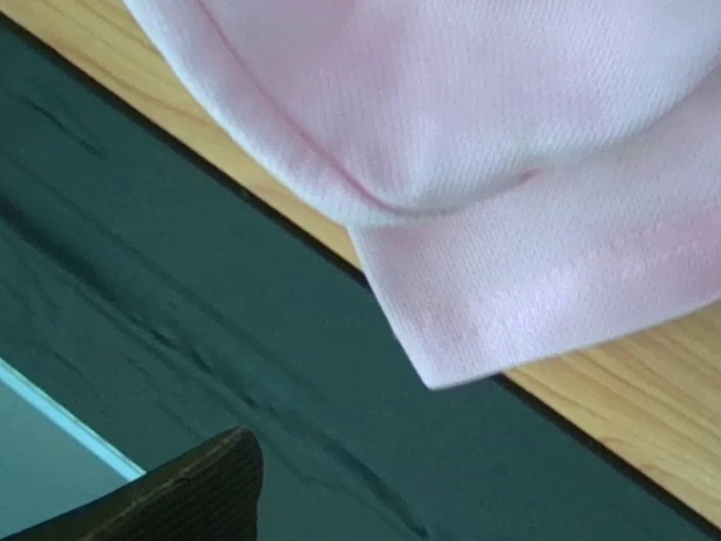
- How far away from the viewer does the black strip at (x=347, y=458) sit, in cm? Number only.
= 27.8
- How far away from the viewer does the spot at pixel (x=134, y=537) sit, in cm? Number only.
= 10.6
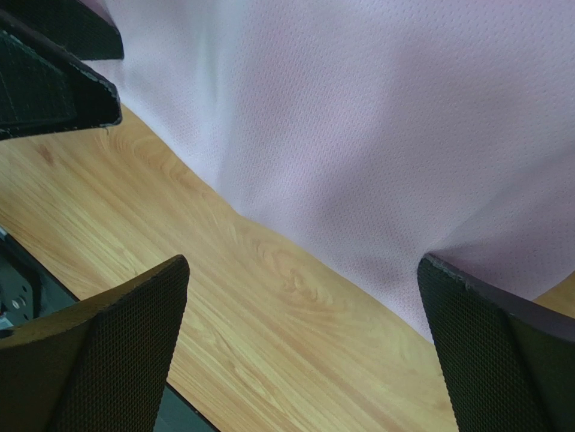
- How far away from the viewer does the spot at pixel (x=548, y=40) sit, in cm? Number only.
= 10.5
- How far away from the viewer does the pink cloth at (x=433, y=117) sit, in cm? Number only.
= 12.9
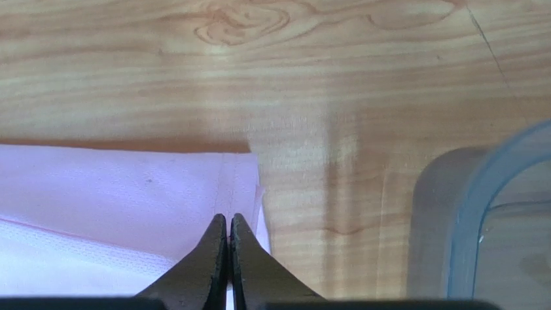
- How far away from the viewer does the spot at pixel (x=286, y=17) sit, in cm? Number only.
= 21.1
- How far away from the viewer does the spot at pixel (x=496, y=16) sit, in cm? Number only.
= 22.9
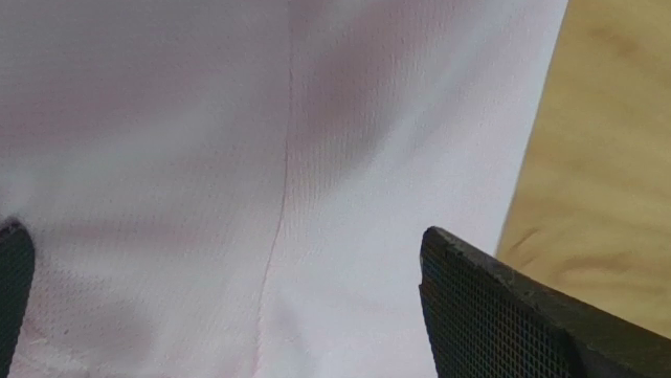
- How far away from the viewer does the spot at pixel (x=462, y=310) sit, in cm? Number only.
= 12.6
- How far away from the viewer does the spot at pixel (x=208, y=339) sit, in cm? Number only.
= 19.8
